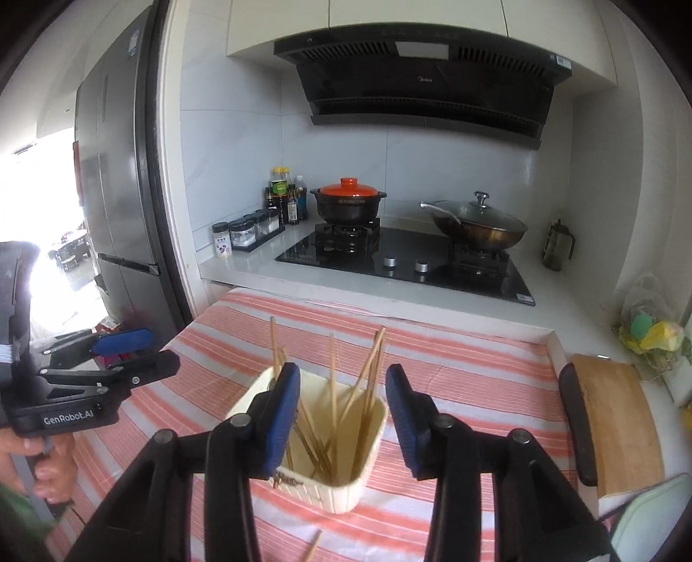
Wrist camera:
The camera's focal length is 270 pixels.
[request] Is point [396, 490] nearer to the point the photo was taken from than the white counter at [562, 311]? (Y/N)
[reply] Y
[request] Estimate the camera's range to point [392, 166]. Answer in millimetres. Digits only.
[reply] 971
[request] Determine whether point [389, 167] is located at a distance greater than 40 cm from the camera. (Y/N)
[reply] Y
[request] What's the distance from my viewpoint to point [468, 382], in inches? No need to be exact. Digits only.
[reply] 18
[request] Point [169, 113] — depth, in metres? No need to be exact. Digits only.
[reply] 0.48
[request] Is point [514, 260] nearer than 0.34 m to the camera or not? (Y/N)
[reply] N
